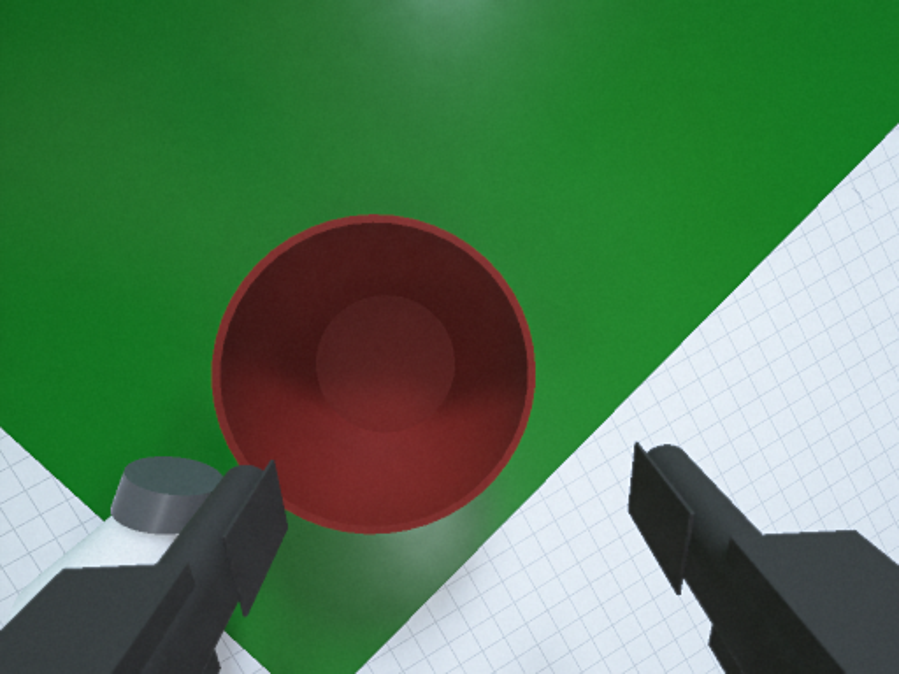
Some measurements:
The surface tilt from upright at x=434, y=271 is 25 deg.
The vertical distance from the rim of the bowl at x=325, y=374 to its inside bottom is 4.5 cm.
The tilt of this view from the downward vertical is 6 deg.
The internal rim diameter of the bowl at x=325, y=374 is 9.6 cm.
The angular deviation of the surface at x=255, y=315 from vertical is 16 deg.
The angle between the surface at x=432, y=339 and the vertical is 90 deg.
